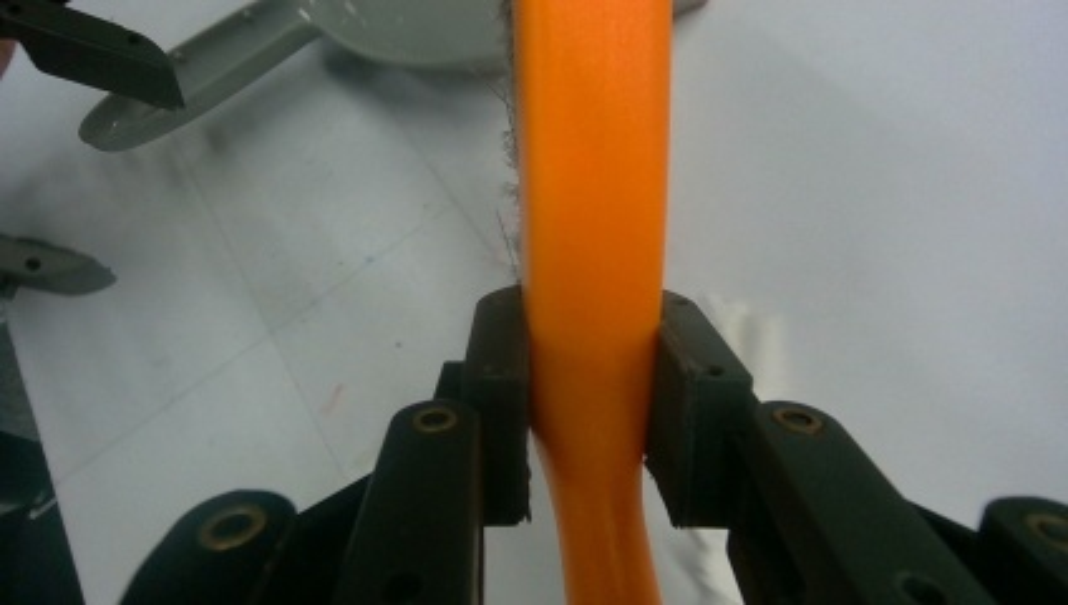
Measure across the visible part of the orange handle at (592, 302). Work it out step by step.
Physical span ≈ 2.2 cm
Endpoints: (525, 302), (661, 302)
Span in the image = 661 - 525 = 136 px
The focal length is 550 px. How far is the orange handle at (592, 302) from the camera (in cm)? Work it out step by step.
Distance from the camera = focal length · physical span / span in the image = 550 · 2.2 / 136 = 8.9 cm
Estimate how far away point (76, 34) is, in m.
0.16
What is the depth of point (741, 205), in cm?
20.1
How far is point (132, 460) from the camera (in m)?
0.22
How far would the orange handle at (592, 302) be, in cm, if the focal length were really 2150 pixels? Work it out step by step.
Distance from the camera = focal length · physical span / span in the image = 2150 · 2.2 / 136 = 34.8 cm
